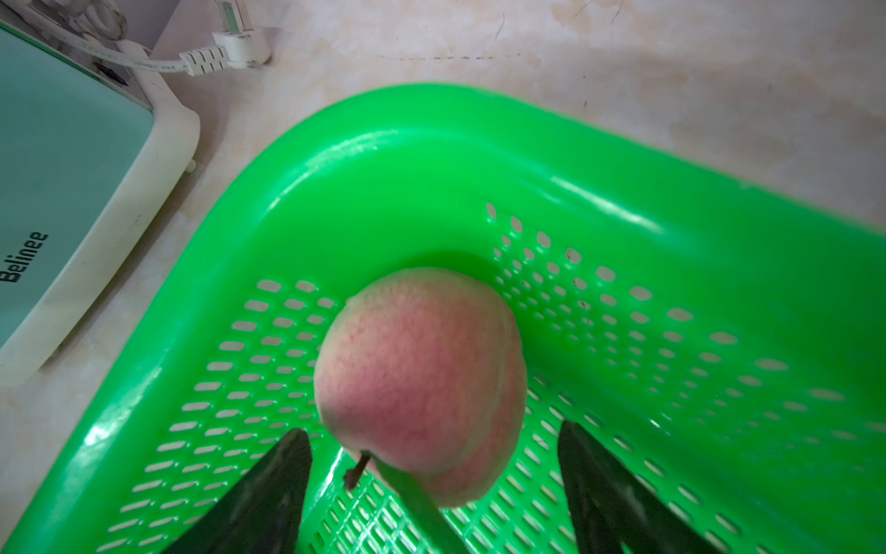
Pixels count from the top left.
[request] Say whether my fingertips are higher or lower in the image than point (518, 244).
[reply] lower
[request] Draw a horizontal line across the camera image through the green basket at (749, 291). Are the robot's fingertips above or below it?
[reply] below
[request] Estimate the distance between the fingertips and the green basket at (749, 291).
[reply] 8.3 cm
